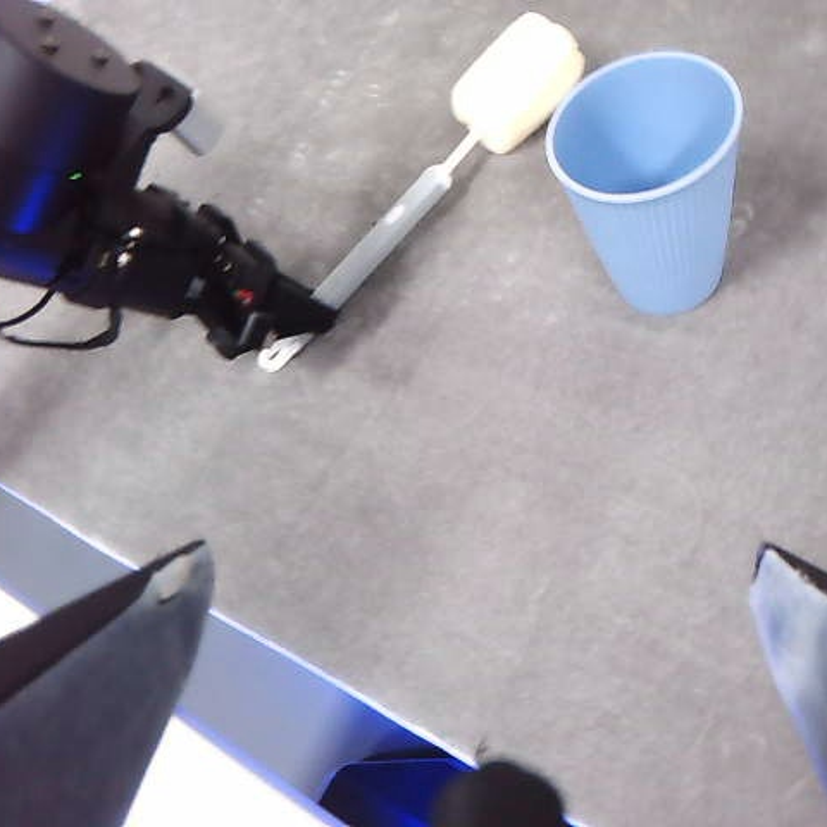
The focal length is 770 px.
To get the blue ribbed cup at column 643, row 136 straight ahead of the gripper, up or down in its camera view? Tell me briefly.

Up, in the image.

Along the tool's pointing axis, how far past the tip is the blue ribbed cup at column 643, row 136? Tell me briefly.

Around 11.1 inches to go.

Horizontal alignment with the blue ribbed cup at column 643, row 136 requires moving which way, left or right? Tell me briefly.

Right, that's it.

